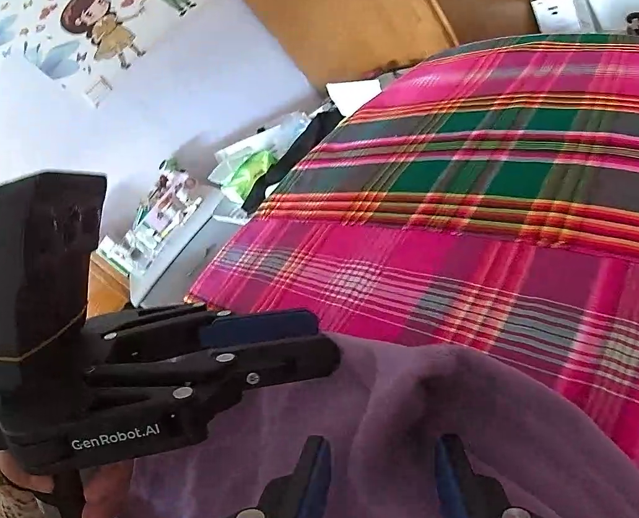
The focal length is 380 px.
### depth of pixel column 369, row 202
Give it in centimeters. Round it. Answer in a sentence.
Measured from the camera, pixel column 369, row 202 is 28 centimeters away.

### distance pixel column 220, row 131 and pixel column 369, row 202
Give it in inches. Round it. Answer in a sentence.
distance from pixel column 220, row 131 to pixel column 369, row 202 is roughly 53 inches

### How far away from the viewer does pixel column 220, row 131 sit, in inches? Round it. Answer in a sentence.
Along the camera's viewing axis, pixel column 220, row 131 is 57 inches out.

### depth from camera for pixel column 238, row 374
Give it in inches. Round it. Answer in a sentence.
The estimated depth of pixel column 238, row 374 from the camera is 5 inches.

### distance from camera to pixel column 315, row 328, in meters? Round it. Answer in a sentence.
From where the picture was taken, pixel column 315, row 328 is about 0.17 meters away.

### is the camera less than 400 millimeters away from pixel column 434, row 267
Yes.

